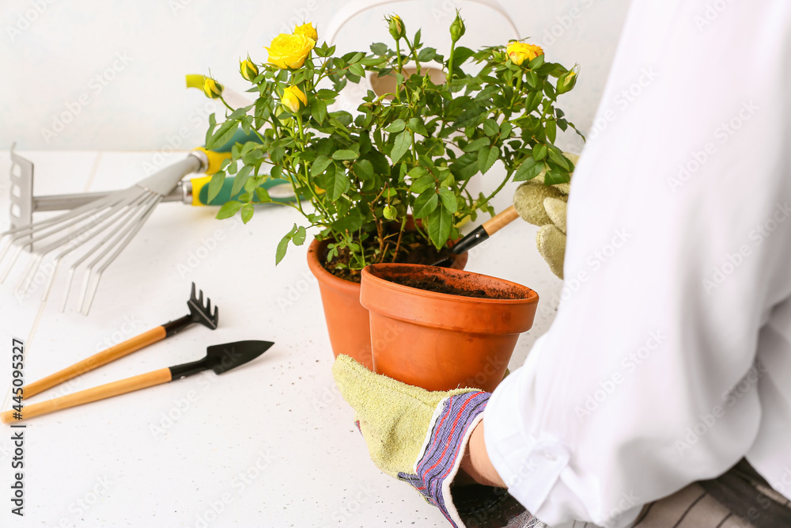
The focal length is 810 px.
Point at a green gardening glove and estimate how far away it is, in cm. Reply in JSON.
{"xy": [545, 215], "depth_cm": 71.7}
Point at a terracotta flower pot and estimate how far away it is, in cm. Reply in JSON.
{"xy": [444, 325], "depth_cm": 58.3}
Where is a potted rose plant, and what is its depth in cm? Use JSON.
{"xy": [388, 150], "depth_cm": 63.7}
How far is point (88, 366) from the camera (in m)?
0.717
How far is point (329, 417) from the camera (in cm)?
68.5
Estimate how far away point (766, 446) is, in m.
0.444
